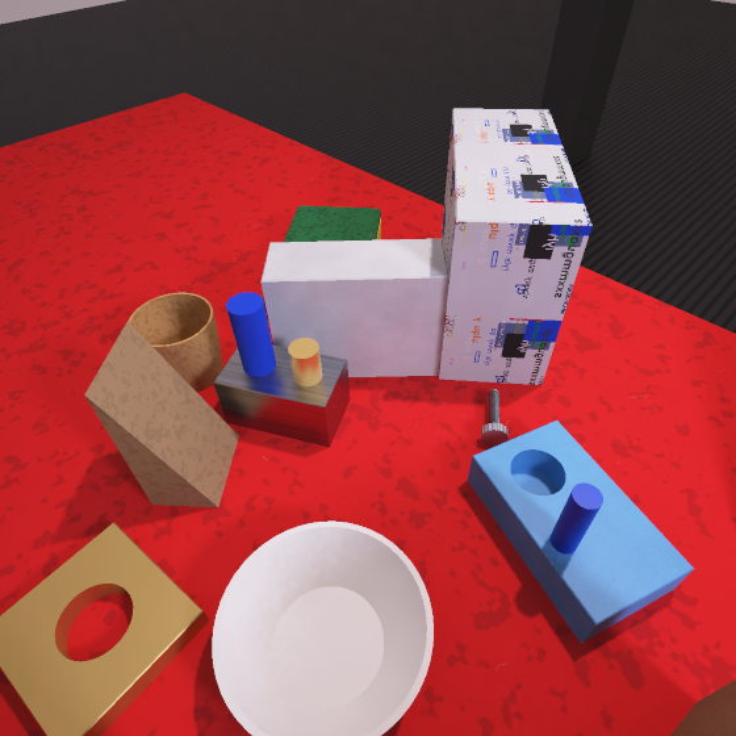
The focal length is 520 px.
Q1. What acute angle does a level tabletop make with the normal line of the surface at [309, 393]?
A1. 89°

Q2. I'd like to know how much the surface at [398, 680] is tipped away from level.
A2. 56°

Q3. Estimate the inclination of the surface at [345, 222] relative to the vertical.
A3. 90°

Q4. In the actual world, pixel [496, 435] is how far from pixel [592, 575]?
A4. 3.3 inches

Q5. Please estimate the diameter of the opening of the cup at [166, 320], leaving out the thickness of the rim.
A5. 1.8 inches

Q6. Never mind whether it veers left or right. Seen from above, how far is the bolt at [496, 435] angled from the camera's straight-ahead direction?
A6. 10°

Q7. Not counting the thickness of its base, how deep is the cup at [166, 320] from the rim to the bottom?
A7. 1.5 inches

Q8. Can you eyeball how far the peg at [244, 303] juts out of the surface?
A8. 1.7 inches

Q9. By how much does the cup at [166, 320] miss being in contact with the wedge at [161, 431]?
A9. 1.0 inches

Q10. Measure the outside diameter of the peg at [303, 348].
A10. 0.6 inches

